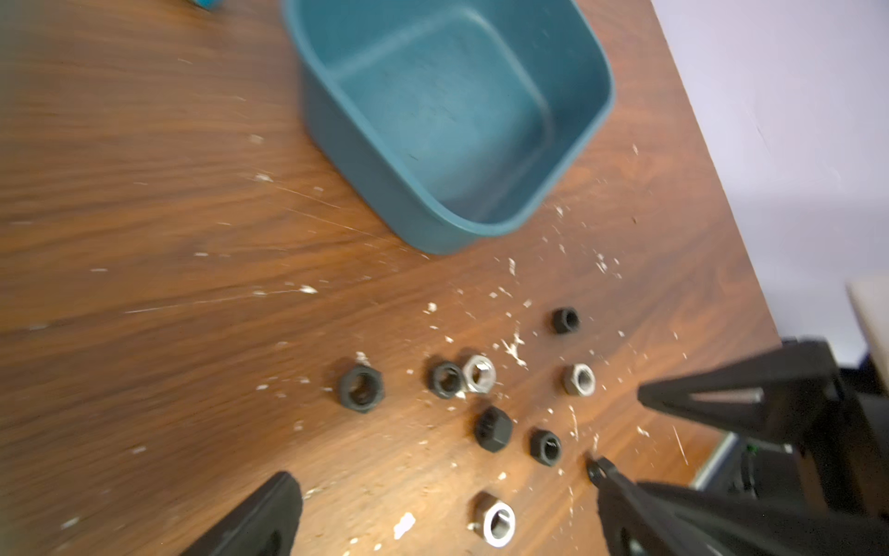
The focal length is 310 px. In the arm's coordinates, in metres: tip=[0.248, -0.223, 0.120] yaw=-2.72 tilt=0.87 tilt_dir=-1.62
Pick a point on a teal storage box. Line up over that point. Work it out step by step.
Teal storage box: at (458, 99)
Spot straight below the gripper: (361, 442)
Error right in the picture ≈ 0.061 m
Error up in the picture ≈ 0.251 m
Picture right, in the arm's axes = (cos(yaw), sin(yaw)) = (cos(-2.72), sin(-2.72)) = (-0.912, -0.409)
Picture up, in the arm's axes = (-sin(yaw), cos(yaw)) = (0.409, -0.912)
Move = error right × picture right + error up × picture up = 0.061 × (-0.912, -0.409) + 0.251 × (0.409, -0.912) = (0.047, -0.254) m
Goal = tip + move = (0.248, -0.223) + (0.047, -0.254) = (0.295, -0.477) m
Distance to move = √(0.047² + (-0.254)²) = 0.258 m
Lined up before moving (within 0.02 m)? 0.258 ≥ 0.02, so no
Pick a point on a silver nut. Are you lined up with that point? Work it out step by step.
Silver nut: at (479, 373)
Spot straight below the gripper: (361, 442)
Error right in the picture ≈ 0.080 m
Error up in the picture ≈ 0.039 m
Picture right, in the arm's axes = (cos(yaw), sin(yaw)) = (cos(-2.72), sin(-2.72)) = (-0.912, -0.409)
Picture up, in the arm's axes = (-sin(yaw), cos(yaw)) = (0.409, -0.912)
Move = error right × picture right + error up × picture up = 0.080 × (-0.912, -0.409) + 0.039 × (0.409, -0.912) = (-0.057, -0.068) m
Goal = tip + move = (0.248, -0.223) + (-0.057, -0.068) = (0.191, -0.291) m
Distance to move = √((-0.057)² + (-0.068)²) = 0.089 m
Lined up (within 0.02 m)? 0.089 ≥ 0.02, so no
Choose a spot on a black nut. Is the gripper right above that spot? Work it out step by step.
Black nut: at (362, 392)
Spot straight below the gripper: (361, 442)
Error right in the picture ≈ -0.002 m
Error up in the picture ≈ 0.026 m
Picture right, in the arm's axes = (cos(yaw), sin(yaw)) = (cos(-2.72), sin(-2.72)) = (-0.912, -0.409)
Picture up, in the arm's axes = (-sin(yaw), cos(yaw)) = (0.409, -0.912)
Move = error right × picture right + error up × picture up = -0.002 × (-0.912, -0.409) + 0.026 × (0.409, -0.912) = (0.012, -0.023) m
Goal = tip + move = (0.248, -0.223) + (0.012, -0.023) = (0.260, -0.246) m
Distance to move = √(0.012² + (-0.023)²) = 0.026 m
Lined up (within 0.02 m)? 0.026 ≥ 0.02, so no
